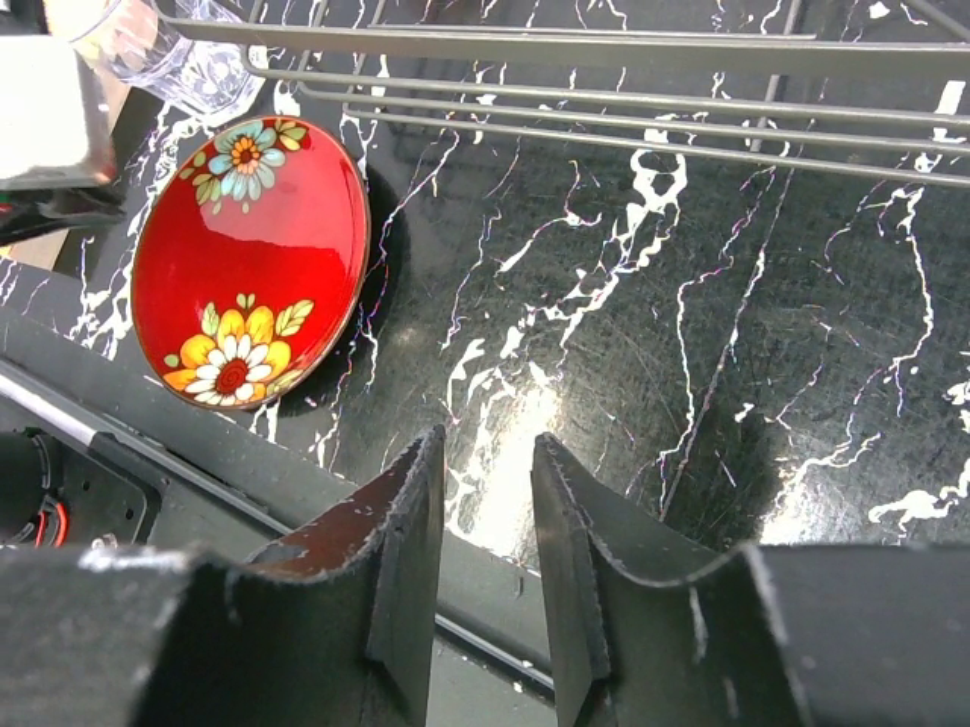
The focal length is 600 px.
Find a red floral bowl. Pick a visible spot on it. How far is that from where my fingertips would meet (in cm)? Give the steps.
Where the fingertips would meet: pixel (483, 447), depth ≈ 14.9 cm
Red floral bowl: pixel (250, 258), depth ≈ 32.2 cm
Forward = object depth - fingertip depth = 32.2 - 14.9 = 17.3 cm
Right of the fingertips ≈ -12.9 cm
Down from the fingertips ≈ -8.0 cm
Total distance = √(forward² + right² + down²) = √(17.3² + (-12.9)² + (-8.0)²) = 23.0 cm
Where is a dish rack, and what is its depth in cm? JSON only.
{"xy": [807, 56], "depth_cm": 13.8}
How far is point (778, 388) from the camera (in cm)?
22.1
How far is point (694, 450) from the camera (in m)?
0.229
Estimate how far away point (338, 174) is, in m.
0.297
